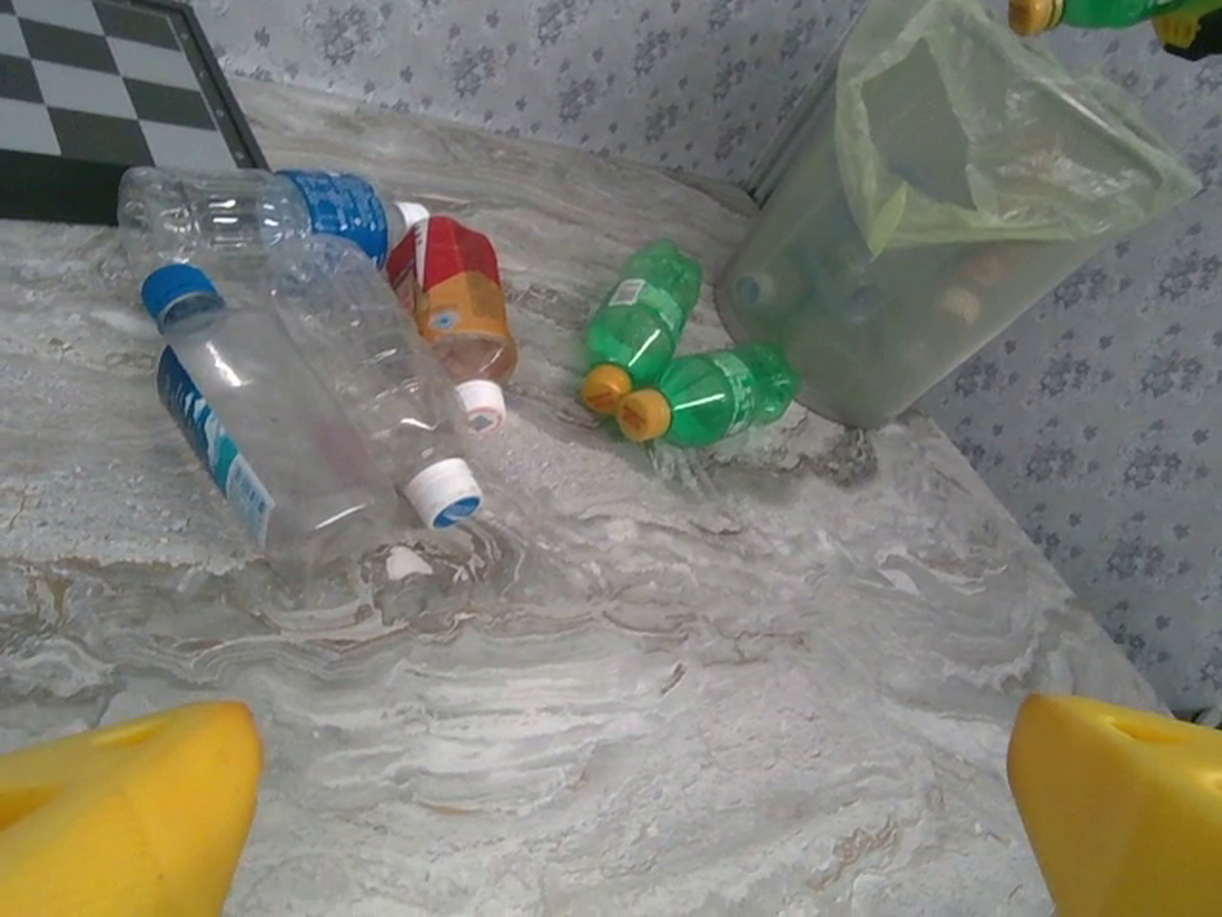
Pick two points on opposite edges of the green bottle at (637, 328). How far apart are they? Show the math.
Actual size ≈ 5.7 cm
Opposite edges: (600, 307), (673, 349)
Size in the image = sqrt((673 - 600)^2 + (349 - 307)^2) = 84 px
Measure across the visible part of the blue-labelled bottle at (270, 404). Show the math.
Actual size ≈ 5.6 cm
Opposite edges: (199, 453), (314, 375)
Size in the image = sqrt((314 - 199)^2 + (453 - 375)^2) = 139 px
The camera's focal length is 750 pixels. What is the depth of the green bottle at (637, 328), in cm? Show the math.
Depth = focal length * actual size / size in the image = 750 * 5.7 / 84 = 50.9 cm
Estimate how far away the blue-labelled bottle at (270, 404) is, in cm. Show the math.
Depth = focal length * actual size / size in the image = 750 * 5.6 / 139 = 30.2 cm
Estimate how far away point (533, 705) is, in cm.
34.1
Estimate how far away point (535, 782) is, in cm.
31.8
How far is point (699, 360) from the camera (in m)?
0.489
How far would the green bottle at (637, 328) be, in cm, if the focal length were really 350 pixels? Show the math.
Depth = focal length * actual size / size in the image = 350 * 5.7 / 84 = 23.8 cm
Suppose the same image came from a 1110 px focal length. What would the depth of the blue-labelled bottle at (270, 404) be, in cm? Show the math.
Depth = focal length * actual size / size in the image = 1110 * 5.6 / 139 = 44.7 cm
